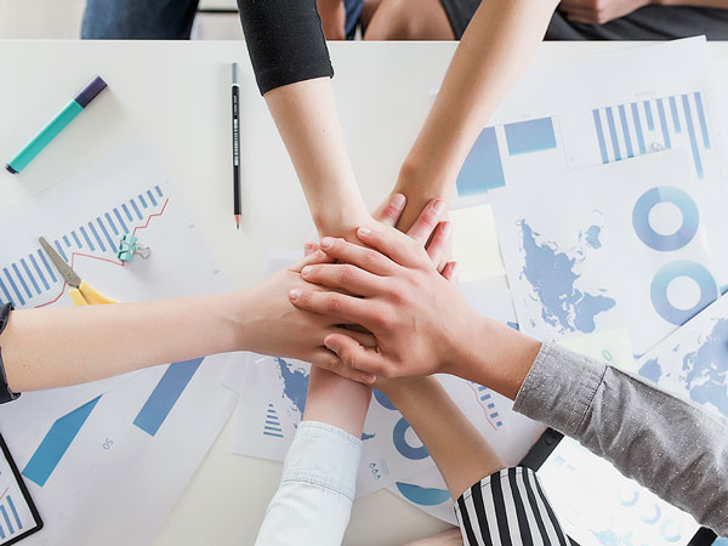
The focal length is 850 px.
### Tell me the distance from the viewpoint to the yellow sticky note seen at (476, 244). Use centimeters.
89.7 cm from the camera.

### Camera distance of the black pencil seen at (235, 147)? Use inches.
About 34.7 in from the camera.

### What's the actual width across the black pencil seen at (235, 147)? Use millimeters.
About 6 mm, judging by the image.

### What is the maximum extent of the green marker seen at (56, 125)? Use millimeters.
132 mm end to end.

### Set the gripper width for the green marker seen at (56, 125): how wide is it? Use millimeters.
About 14 mm, judging by the image.

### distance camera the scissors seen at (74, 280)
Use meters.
It's roughly 0.859 m from the lens.

